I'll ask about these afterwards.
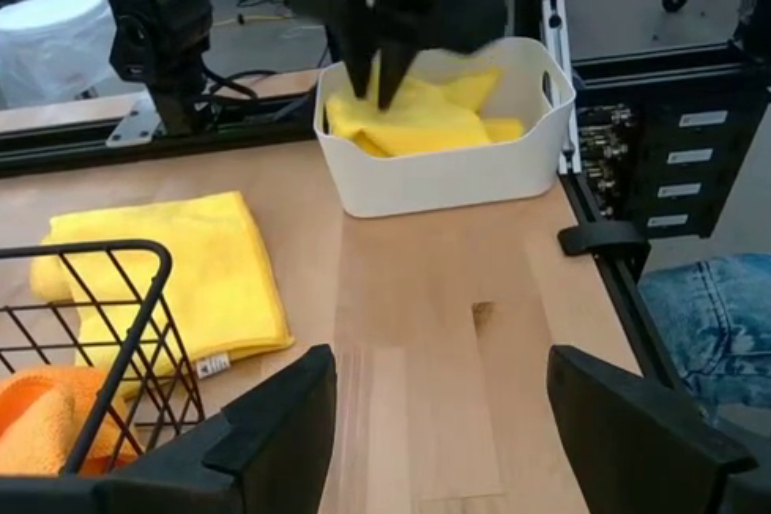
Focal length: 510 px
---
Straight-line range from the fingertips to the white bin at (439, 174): 31.4 cm.
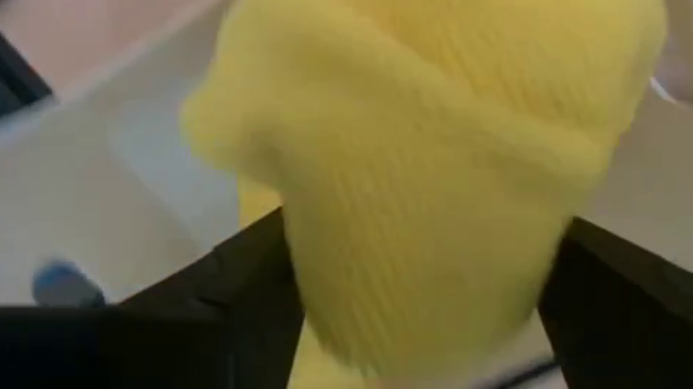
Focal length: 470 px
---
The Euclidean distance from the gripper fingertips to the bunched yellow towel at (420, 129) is 4.1 cm.
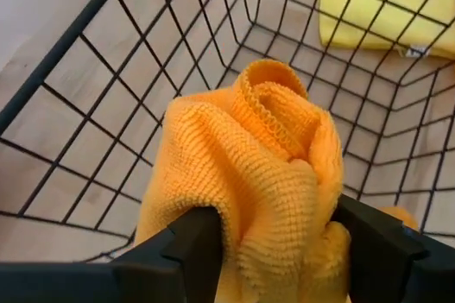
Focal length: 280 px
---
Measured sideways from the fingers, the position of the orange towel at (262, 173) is 0.6 cm to the left.
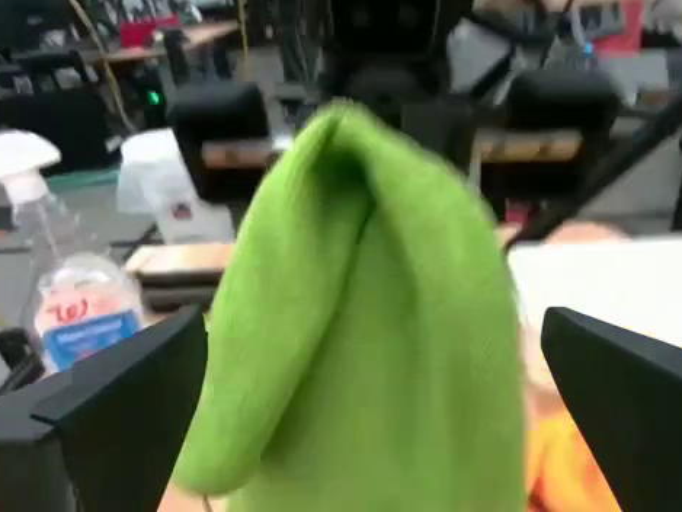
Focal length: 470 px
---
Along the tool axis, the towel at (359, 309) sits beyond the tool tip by 2.2 cm.
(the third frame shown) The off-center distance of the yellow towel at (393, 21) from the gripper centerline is 13.1 cm to the right.
